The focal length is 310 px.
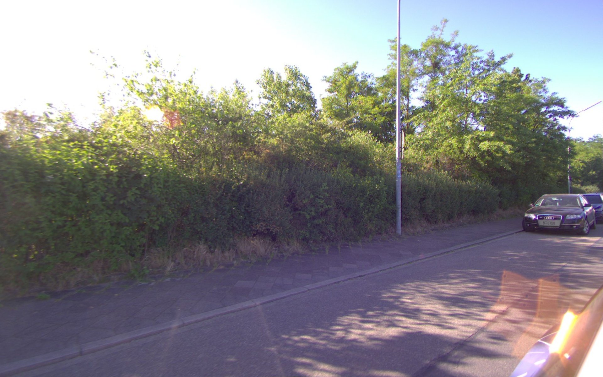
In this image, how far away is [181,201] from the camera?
19.4ft

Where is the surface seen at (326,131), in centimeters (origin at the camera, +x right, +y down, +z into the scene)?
(82, -145, 881)

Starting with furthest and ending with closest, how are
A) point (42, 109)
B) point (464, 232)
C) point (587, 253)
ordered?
point (464, 232) > point (587, 253) > point (42, 109)

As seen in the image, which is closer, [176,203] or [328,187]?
[176,203]

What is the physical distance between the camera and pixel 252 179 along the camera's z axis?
21.9ft

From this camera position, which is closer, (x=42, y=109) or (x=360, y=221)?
(x=42, y=109)

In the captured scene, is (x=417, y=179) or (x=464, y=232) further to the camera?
(x=417, y=179)

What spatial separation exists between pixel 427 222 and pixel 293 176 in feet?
21.3

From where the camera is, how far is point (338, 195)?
825cm

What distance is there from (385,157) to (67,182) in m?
9.19

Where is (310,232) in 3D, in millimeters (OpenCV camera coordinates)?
(306, 1095, 7406)

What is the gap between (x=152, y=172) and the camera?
5453 mm

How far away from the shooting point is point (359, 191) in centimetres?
896

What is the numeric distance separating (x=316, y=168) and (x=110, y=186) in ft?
17.3

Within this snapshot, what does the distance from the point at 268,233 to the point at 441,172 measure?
9.87m

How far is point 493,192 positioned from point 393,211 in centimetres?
829

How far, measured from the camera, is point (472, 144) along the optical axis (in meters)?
15.0

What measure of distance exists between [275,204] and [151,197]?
2576 millimetres

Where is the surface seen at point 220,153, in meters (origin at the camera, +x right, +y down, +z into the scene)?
(-1.92, -0.75, 7.76)

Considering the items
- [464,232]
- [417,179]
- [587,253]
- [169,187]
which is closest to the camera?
[169,187]

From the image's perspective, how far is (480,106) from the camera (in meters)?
18.1

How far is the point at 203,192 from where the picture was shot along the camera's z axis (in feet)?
19.9

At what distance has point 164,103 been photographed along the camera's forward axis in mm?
5361
